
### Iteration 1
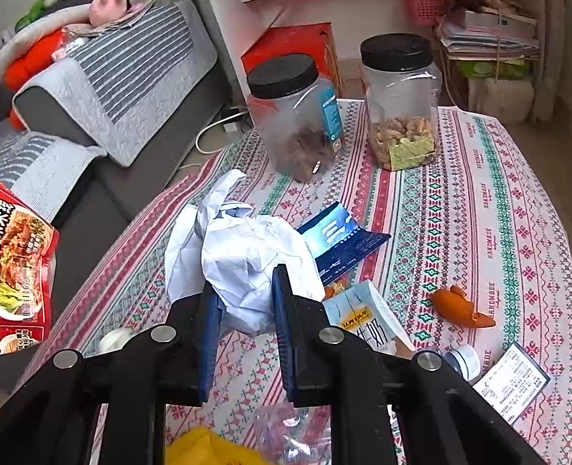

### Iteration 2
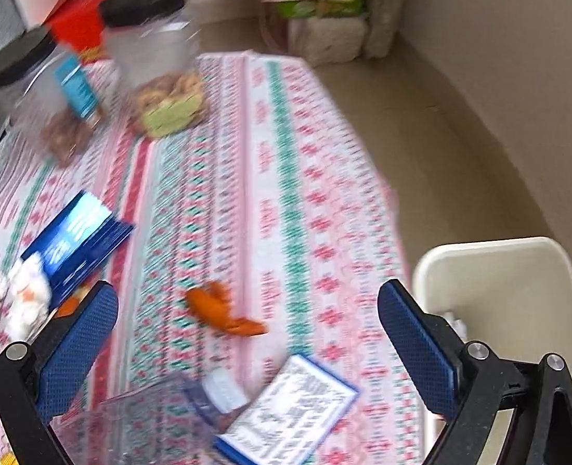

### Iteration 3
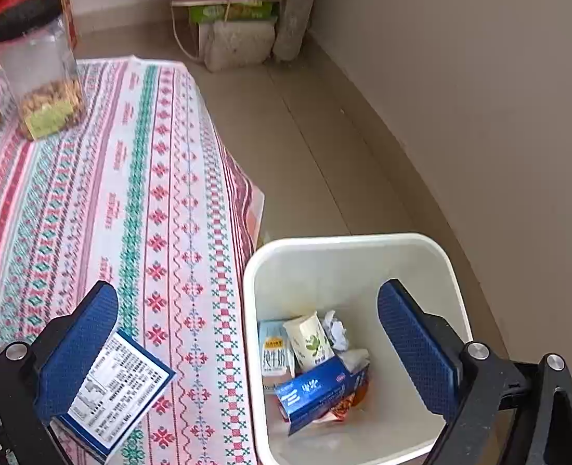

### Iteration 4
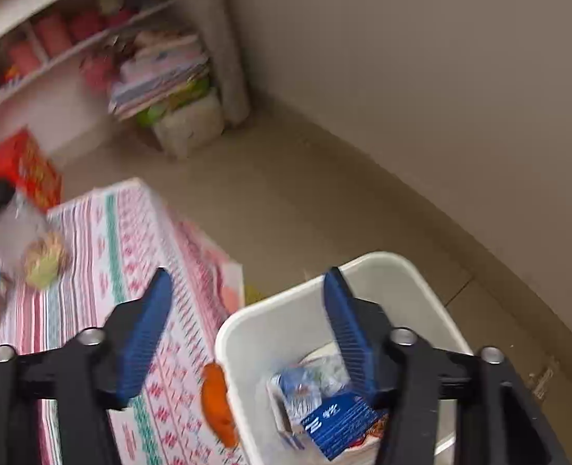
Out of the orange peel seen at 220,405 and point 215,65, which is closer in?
The orange peel seen at 220,405.
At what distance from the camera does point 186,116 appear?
Its depth is about 874 mm.
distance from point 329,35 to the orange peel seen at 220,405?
~654 mm
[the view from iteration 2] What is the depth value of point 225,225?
289 mm from the camera.
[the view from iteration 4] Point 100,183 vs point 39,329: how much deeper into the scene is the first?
Depth difference is 639 mm.
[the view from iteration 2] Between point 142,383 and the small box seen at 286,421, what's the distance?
Around 116 mm, point to point.
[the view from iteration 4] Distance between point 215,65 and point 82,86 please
Estimated: 612 mm.
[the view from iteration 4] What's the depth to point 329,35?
562 mm, roughly.
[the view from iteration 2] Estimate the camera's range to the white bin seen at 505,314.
Roughly 362 mm from the viewpoint.
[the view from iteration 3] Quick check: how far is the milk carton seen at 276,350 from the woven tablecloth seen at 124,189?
It comes to 296 mm.
